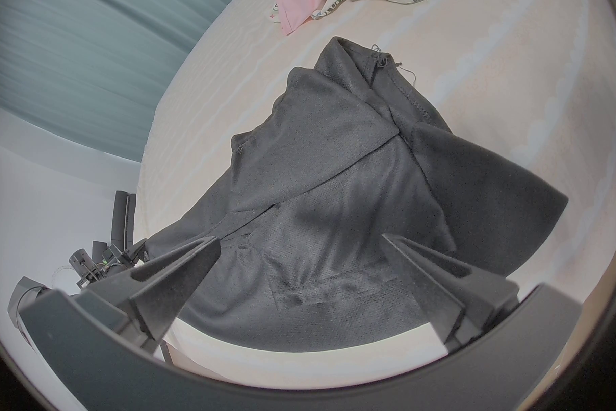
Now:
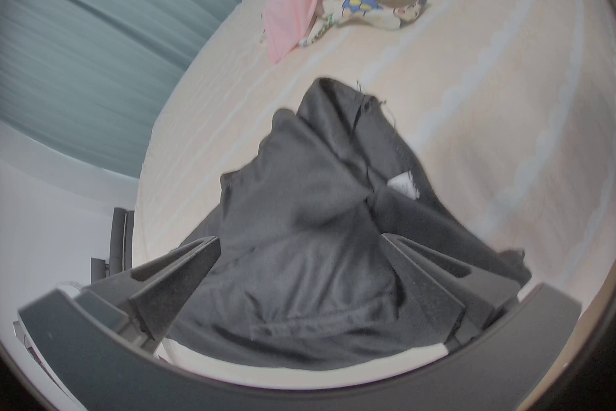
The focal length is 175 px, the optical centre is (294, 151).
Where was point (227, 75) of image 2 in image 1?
[236, 49]
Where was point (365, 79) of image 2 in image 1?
[381, 44]
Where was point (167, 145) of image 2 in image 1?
[171, 124]
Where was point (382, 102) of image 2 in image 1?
[398, 64]
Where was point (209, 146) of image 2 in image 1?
[216, 118]
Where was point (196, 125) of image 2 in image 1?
[202, 100]
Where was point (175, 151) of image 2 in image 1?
[180, 128]
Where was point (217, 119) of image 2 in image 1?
[225, 92]
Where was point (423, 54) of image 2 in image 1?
[437, 24]
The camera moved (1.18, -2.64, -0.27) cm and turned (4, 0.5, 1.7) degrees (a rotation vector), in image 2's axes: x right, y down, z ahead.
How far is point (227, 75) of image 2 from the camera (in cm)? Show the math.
Match in image 1: (236, 49)
Lens distortion: too large to triangulate
Estimated depth ≈ 38.6 cm
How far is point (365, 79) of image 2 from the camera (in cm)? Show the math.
Match in image 1: (381, 44)
Lens distortion: too large to triangulate
Estimated depth ≈ 15.6 cm
